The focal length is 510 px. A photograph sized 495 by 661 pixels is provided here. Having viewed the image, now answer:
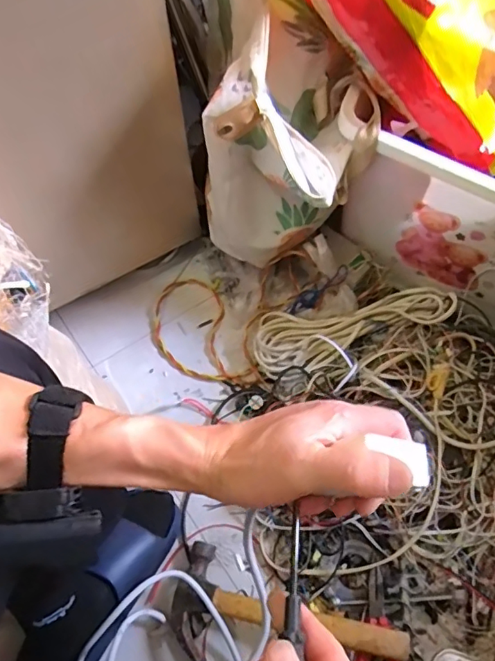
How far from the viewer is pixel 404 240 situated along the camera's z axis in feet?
2.501

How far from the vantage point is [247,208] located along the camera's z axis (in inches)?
30.40

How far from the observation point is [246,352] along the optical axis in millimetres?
879

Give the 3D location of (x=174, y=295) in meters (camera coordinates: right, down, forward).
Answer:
(-0.126, -0.056, 0.939)

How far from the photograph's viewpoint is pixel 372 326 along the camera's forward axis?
2.738ft

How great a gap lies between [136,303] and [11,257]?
420 millimetres

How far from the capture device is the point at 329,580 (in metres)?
0.653

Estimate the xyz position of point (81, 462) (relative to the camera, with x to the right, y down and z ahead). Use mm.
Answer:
(-95, 79, 298)

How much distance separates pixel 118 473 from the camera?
304 millimetres

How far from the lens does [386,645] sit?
577mm

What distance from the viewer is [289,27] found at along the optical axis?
66.9 centimetres

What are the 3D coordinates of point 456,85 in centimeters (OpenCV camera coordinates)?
(25.1, -28.4, 60.8)

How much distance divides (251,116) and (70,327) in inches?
19.38

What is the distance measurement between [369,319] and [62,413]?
0.623 meters

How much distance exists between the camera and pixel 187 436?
0.305m

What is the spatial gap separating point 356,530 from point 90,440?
514 millimetres

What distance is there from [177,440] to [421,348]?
53.5cm

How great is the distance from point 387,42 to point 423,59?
47 millimetres
